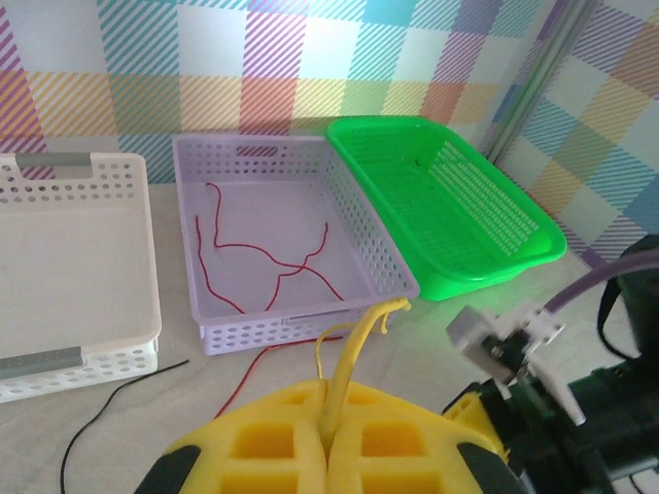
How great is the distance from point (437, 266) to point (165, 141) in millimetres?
432

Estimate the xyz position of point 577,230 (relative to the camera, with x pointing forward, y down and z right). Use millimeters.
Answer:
(803, -37, 508)

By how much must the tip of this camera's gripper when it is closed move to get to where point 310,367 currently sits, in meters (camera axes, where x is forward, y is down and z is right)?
(0.368, 0.101, -0.016)

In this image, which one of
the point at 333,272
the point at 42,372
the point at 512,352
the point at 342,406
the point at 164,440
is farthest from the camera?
the point at 333,272

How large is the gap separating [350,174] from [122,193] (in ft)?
1.064

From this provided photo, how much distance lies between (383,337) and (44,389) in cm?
36.3

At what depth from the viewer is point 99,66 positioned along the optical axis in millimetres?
497

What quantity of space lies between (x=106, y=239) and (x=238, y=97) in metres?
0.276

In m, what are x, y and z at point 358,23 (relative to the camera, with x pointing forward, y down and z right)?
(0.596, -0.334, 0.052)

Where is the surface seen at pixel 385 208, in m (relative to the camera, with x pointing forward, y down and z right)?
(0.542, -0.053, 0.083)

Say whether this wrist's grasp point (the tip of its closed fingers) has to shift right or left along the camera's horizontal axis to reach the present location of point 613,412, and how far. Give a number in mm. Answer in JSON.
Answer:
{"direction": "right", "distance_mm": 167}

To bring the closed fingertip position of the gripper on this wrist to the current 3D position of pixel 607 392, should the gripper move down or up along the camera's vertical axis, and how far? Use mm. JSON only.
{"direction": "down", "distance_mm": 51}

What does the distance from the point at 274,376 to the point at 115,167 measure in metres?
0.341

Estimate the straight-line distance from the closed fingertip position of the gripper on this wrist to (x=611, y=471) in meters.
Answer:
0.226

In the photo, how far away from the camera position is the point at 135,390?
401 mm

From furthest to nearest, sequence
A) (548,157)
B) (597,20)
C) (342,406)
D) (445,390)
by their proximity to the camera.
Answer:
(548,157) > (597,20) > (445,390) > (342,406)

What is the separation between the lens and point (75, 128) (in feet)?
1.760

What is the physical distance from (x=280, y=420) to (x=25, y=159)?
0.562m

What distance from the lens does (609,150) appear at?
0.730 meters

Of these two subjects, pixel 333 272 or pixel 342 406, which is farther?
pixel 333 272

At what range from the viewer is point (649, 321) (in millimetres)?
207

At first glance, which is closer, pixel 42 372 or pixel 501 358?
pixel 501 358

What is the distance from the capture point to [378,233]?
540 millimetres

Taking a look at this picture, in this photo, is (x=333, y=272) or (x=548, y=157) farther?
(x=548, y=157)

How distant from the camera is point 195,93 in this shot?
0.570m

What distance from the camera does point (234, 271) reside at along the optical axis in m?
0.531

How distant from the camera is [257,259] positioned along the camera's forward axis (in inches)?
21.77
